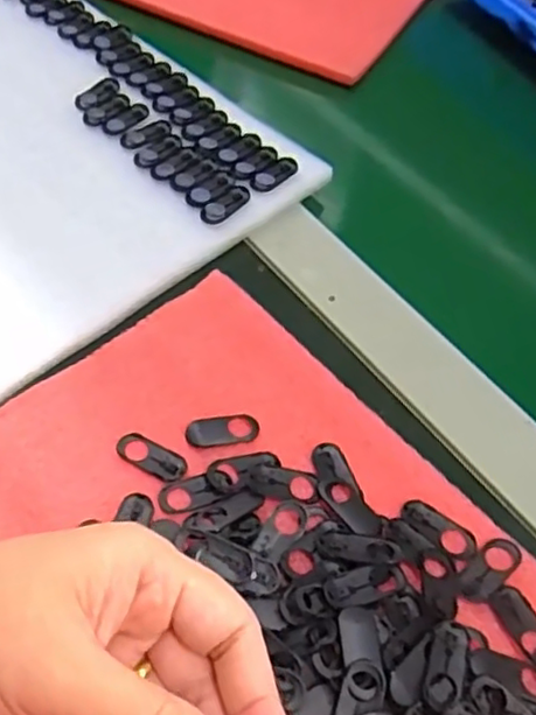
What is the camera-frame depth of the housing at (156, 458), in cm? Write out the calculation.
Opposite edges: (118, 441), (185, 475)
Real size parallel to the image plane ~ 3.2 cm
Size in pixels = sqrt((185 - 118)**2 + (475 - 441)**2) = 75 px
Focal length ~ 740 px
Depth = focal length * real size / size in pixels = 740 * 3.2 / 75 = 31.6 cm
